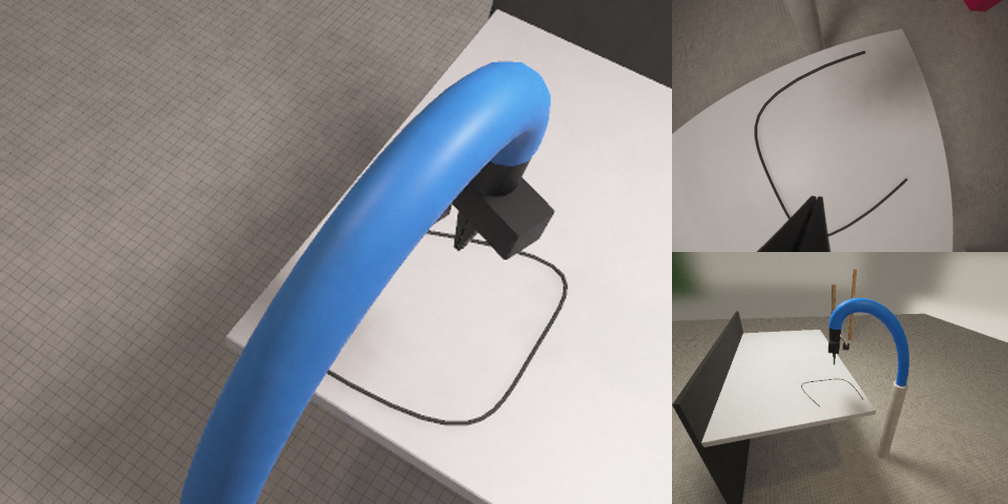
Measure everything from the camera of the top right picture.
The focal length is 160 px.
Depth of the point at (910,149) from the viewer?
roughly 28.0 cm

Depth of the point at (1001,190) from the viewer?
roughly 99.2 cm

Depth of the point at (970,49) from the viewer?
roughly 92.1 cm

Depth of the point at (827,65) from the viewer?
roughly 26.6 cm

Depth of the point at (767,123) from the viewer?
roughly 27.7 cm

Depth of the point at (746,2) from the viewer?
roughly 89.4 cm

